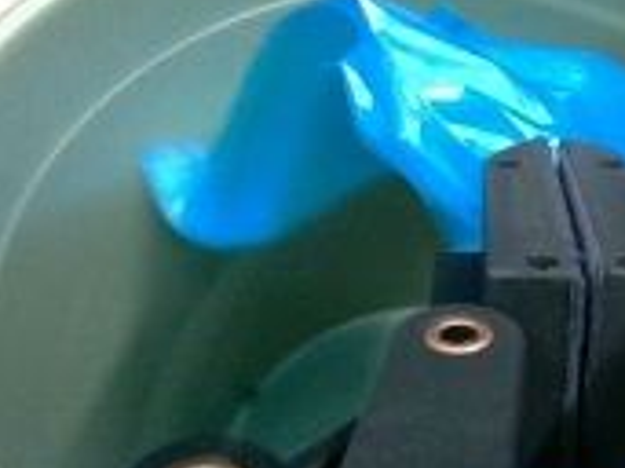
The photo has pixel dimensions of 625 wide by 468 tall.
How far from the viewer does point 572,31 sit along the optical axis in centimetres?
20.5

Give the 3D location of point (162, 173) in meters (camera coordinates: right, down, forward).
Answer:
(-0.036, -0.015, 0.209)

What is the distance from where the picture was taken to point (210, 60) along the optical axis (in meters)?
0.212

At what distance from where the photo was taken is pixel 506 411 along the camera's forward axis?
0.061m

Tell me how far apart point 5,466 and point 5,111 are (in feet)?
0.233

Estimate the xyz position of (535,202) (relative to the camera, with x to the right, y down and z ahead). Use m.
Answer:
(0.027, -0.004, 0.094)

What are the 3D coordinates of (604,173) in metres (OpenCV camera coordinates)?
(0.038, -0.008, 0.099)

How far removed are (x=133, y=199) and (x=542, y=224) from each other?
14.1 centimetres

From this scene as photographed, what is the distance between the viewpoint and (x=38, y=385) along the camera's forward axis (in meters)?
0.188

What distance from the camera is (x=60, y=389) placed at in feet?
0.638

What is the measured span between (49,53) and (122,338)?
7.2cm

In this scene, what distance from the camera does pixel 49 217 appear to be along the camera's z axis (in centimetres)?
19.2

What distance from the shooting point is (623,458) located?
0.266 ft

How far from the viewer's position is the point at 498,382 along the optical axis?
65 mm

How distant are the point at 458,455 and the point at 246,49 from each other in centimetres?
17.1

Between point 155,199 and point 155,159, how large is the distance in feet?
0.033

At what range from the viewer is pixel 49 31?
0.185 meters
